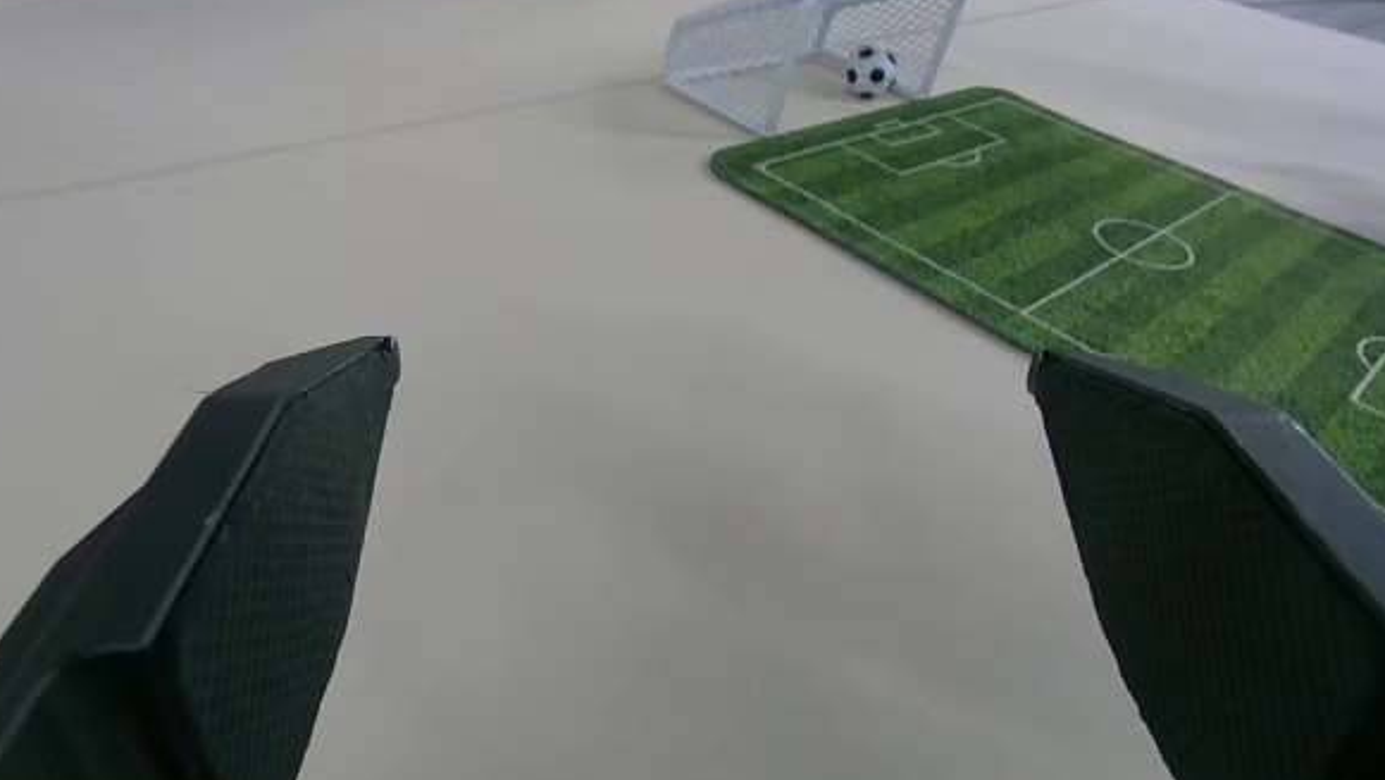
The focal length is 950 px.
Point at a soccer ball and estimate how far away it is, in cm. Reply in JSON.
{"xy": [871, 70], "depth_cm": 39.8}
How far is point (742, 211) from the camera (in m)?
0.298
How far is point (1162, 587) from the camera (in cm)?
7.7
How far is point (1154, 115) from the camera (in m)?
0.446
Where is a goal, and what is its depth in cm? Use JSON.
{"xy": [737, 51], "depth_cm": 35.6}
